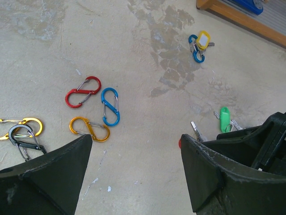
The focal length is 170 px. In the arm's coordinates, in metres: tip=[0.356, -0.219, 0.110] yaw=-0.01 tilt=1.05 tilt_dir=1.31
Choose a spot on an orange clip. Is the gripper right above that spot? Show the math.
Orange clip: pixel (89, 129)
Going straight down, the gripper lands at: (110, 138)
Error right in the image ~ -0.029 m
Error up in the image ~ 0.011 m
Image right, in the arm's axes = (cos(yaw), sin(yaw)) = (cos(-0.01), sin(-0.01)) = (1.000, -0.010)
Image up, in the arm's axes = (-sin(yaw), cos(yaw)) = (0.010, 1.000)
Move = error right * image right + error up * image up = -0.029 * (1.000, -0.010) + 0.011 * (0.010, 1.000) = (-0.029, 0.011) m
Target = tip + move = (0.356, -0.219) + (-0.029, 0.011) = (0.327, -0.208) m
Length of the move = sqrt((-0.029)**2 + 0.011**2) = 0.031 m
Lined up (within 0.02 m)? 0.031 >= 0.02, so no
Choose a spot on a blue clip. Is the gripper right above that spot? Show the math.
Blue clip: pixel (110, 106)
Going straight down, the gripper lands at: (110, 138)
Error right in the image ~ -0.003 m
Error up in the image ~ 0.041 m
Image right, in the arm's axes = (cos(yaw), sin(yaw)) = (cos(-0.01), sin(-0.01)) = (1.000, -0.010)
Image up, in the arm's axes = (-sin(yaw), cos(yaw)) = (0.010, 1.000)
Move = error right * image right + error up * image up = -0.003 * (1.000, -0.010) + 0.041 * (0.010, 1.000) = (-0.003, 0.041) m
Target = tip + move = (0.356, -0.219) + (-0.003, 0.041) = (0.353, -0.178) m
Length of the move = sqrt((-0.003)**2 + 0.041**2) = 0.041 m
Lined up (within 0.02 m)? 0.041 >= 0.02, so no
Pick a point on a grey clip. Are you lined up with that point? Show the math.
Grey clip: pixel (30, 146)
Going straight down, the gripper lands at: (110, 138)
Error right in the image ~ -0.091 m
Error up in the image ~ -0.009 m
Image right, in the arm's axes = (cos(yaw), sin(yaw)) = (cos(-0.01), sin(-0.01)) = (1.000, -0.010)
Image up, in the arm's axes = (-sin(yaw), cos(yaw)) = (0.010, 1.000)
Move = error right * image right + error up * image up = -0.091 * (1.000, -0.010) + (-0.009) * (0.010, 1.000) = (-0.091, -0.008) m
Target = tip + move = (0.356, -0.219) + (-0.091, -0.008) = (0.265, -0.227) m
Length of the move = sqrt((-0.091)**2 + (-0.008)**2) = 0.091 m
Lined up (within 0.02 m)? 0.091 >= 0.02, so no
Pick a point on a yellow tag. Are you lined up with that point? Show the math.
Yellow tag: pixel (204, 39)
Going straight down, the gripper lands at: (110, 138)
Error right in the image ~ 0.157 m
Error up in the image ~ 0.173 m
Image right, in the arm's axes = (cos(yaw), sin(yaw)) = (cos(-0.01), sin(-0.01)) = (1.000, -0.010)
Image up, in the arm's axes = (-sin(yaw), cos(yaw)) = (0.010, 1.000)
Move = error right * image right + error up * image up = 0.157 * (1.000, -0.010) + 0.173 * (0.010, 1.000) = (0.159, 0.171) m
Target = tip + move = (0.356, -0.219) + (0.159, 0.171) = (0.515, -0.048) m
Length of the move = sqrt(0.159**2 + 0.171**2) = 0.233 m
Lined up (within 0.02 m)? 0.233 >= 0.02, so no
